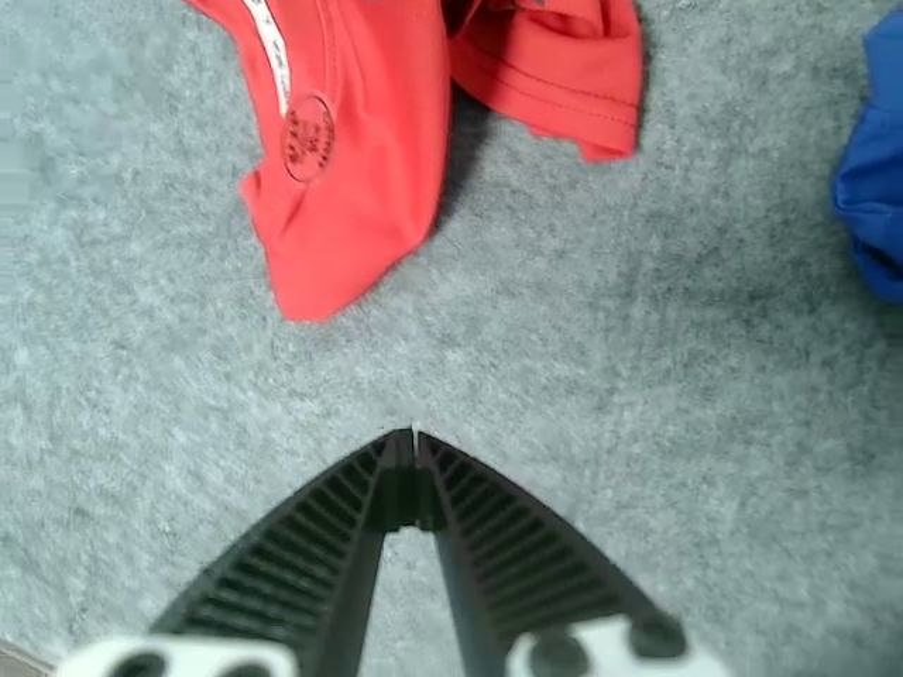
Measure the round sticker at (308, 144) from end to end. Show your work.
True span ≈ 3.3 cm
Opposite edges: (308, 95), (308, 181)
Span in the image = 181 - 95 = 86 px
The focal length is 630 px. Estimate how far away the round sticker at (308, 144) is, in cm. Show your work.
Distance from the camera = focal length × true span / span in the image = 630 × 3.3 / 86 = 24.2 cm
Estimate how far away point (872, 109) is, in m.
0.204
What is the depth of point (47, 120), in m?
0.303
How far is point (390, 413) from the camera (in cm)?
26.0
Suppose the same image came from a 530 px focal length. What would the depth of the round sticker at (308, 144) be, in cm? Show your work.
Distance from the camera = focal length × true span / span in the image = 530 × 3.3 / 86 = 20.3 cm
